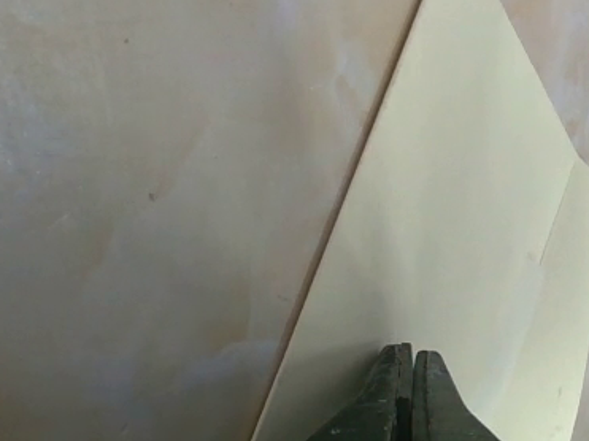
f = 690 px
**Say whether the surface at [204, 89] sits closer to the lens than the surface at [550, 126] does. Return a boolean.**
true

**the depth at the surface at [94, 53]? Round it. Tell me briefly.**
It's 8cm away.

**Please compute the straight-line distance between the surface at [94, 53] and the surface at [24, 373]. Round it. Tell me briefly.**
Straight line: 4cm.

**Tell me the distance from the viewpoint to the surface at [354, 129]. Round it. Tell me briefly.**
I'd say 12cm.

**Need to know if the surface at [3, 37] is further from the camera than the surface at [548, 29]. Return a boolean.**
false

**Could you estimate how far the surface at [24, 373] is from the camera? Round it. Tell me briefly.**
It's roughly 9cm from the lens.

